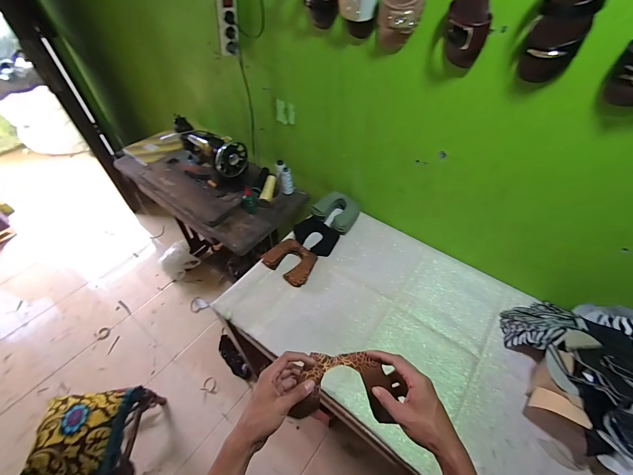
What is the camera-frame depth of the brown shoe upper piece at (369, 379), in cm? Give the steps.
Opposite edges: (300, 379), (405, 385)
True size parallel to the image plane ≈ 16.8 cm
Apparent size = √((405 − 300)² + (385 − 379)²) = 105 px
Focal length ≈ 300 px
Distance from the camera = focal length × true size / apparent size = 300 × 16.8 / 105 = 48.0 cm
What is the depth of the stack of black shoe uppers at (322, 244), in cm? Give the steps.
Opposite edges: (296, 224), (332, 250)
True size parallel to the image plane ≈ 15.9 cm
Apparent size = √((332 − 296)² + (250 − 224)²) = 44 px
Distance from the camera = focal length × true size / apparent size = 300 × 15.9 / 44 = 108.4 cm
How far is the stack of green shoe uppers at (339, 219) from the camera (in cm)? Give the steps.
Opposite edges: (320, 198), (354, 223)
True size parallel to the image plane ≈ 15.6 cm
Apparent size = √((354 − 320)² + (223 − 198)²) = 42 px
Distance from the camera = focal length × true size / apparent size = 300 × 15.6 / 42 = 111.4 cm
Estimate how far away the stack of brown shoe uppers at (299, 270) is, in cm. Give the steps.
Opposite edges: (265, 252), (305, 282)
True size parallel to the image plane ≈ 16.6 cm
Apparent size = √((305 − 265)² + (282 − 252)²) = 50 px
Distance from the camera = focal length × true size / apparent size = 300 × 16.6 / 50 = 99.6 cm
